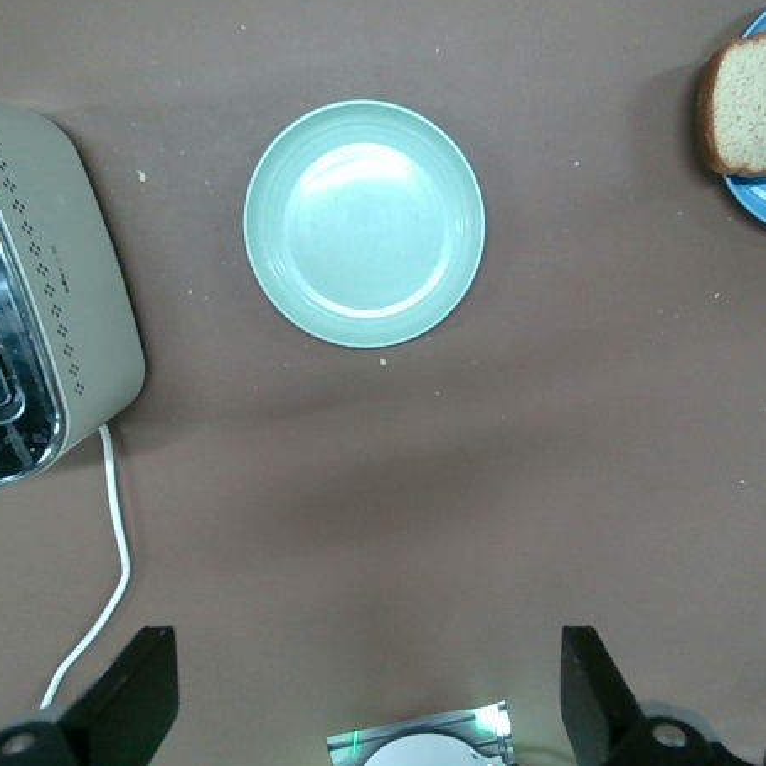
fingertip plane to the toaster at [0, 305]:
225 millimeters.
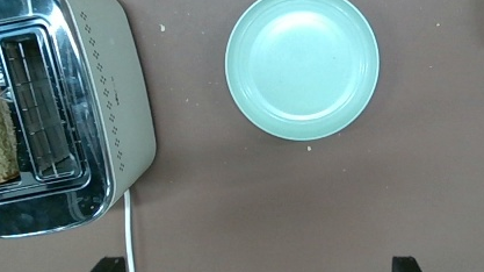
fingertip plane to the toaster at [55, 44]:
257 millimeters.
